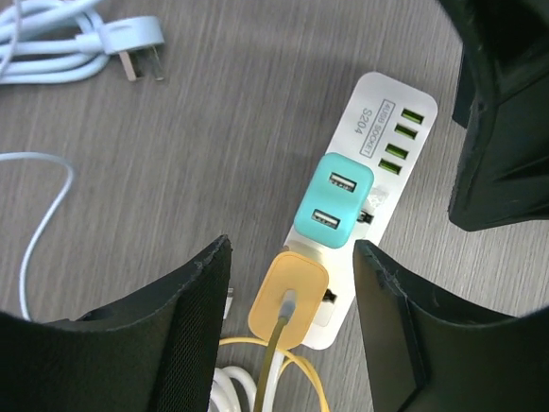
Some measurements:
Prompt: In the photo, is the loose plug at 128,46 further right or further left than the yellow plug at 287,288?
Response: Left.

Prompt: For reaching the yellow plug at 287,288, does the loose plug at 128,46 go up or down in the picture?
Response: Down.

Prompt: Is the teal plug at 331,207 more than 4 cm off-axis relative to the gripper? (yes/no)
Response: No.

